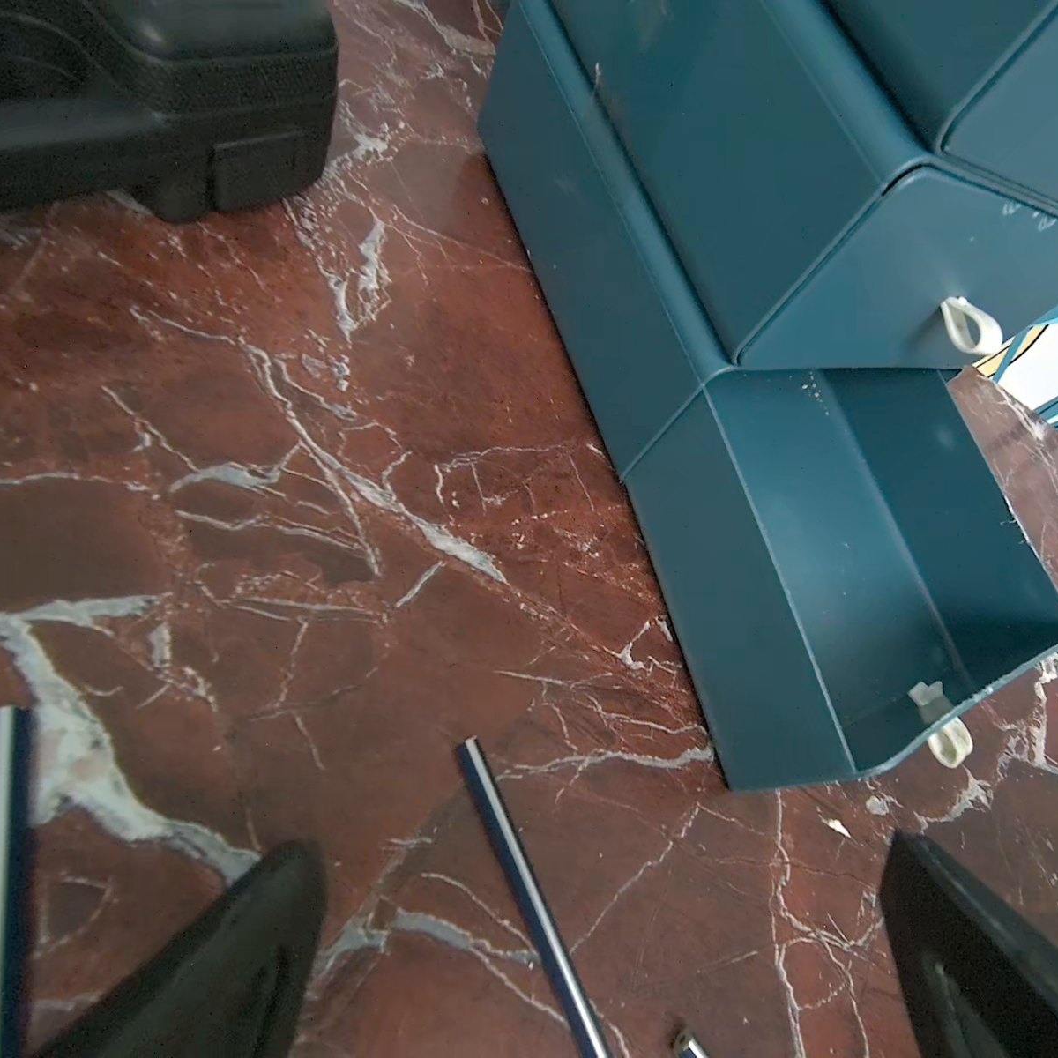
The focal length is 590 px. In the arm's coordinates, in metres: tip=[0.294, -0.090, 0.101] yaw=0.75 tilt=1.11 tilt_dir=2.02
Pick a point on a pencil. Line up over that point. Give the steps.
Pencil: at (526, 879)
Spot straight below the gripper: (431, 886)
Error right in the image ~ 0.025 m
Error up in the image ~ 0.002 m
Image right, in the arm's axes = (cos(yaw), sin(yaw)) = (cos(0.75), sin(0.75)) = (0.732, 0.682)
Image up, in the arm's axes = (-sin(yaw), cos(yaw)) = (-0.682, 0.732)
Move = error right * image right + error up * image up = 0.025 * (0.732, 0.682) + 0.002 * (-0.682, 0.732) = (0.017, 0.019) m
Target = tip + move = (0.294, -0.090) + (0.017, 0.019) = (0.311, -0.071) m
Length of the move = sqrt(0.017**2 + 0.019**2) = 0.025 m
Already lined up (within 0.02 m)? 0.025 >= 0.02, so no
